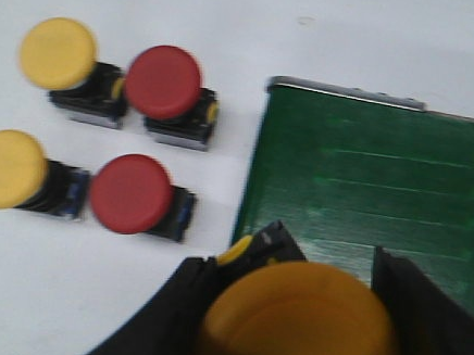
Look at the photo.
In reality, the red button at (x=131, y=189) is 37 mm wide.
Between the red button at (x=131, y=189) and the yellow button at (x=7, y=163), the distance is 60 mm.
